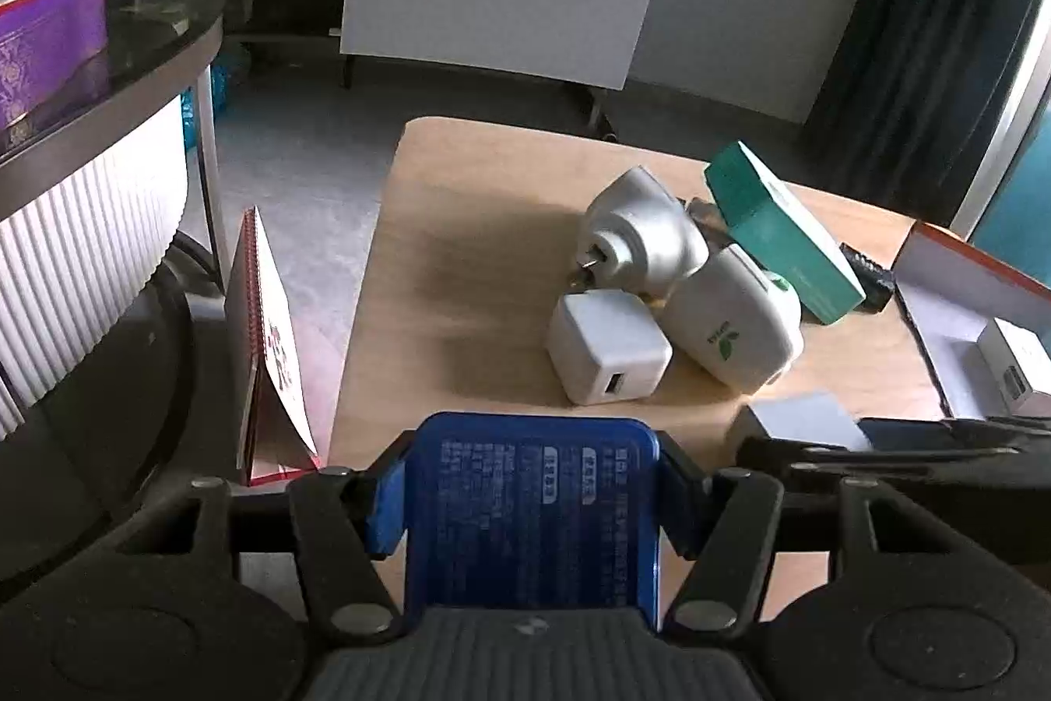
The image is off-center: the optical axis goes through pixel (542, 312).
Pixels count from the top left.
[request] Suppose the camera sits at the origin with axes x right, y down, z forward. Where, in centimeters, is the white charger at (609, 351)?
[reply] (2.7, 1.3, 21.9)
